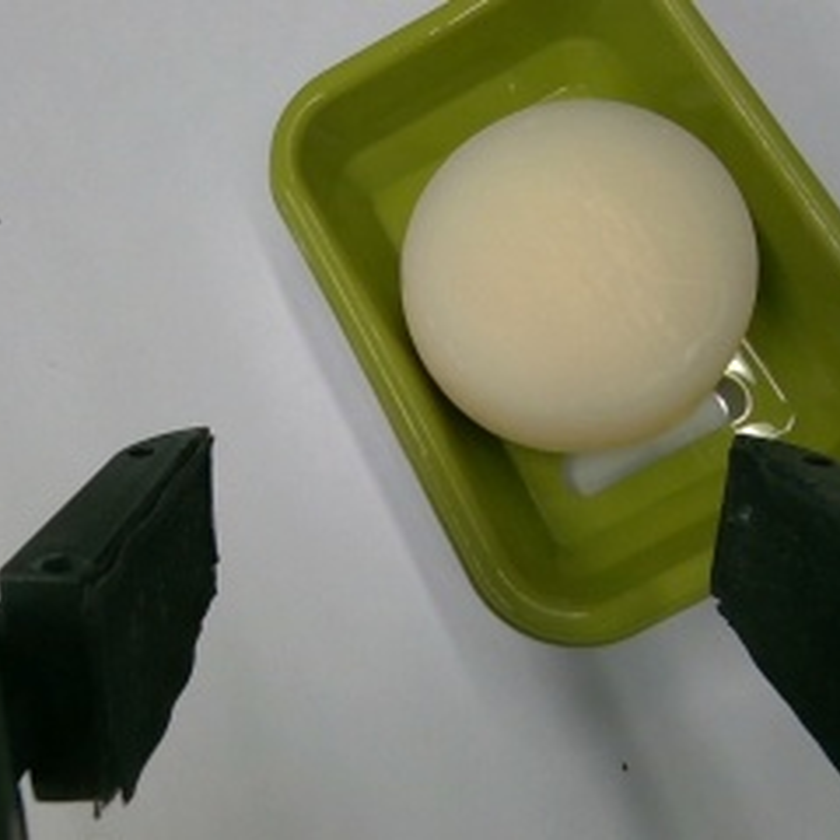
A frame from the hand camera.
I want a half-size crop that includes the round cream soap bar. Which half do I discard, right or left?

left

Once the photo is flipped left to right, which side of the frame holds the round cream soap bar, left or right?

left

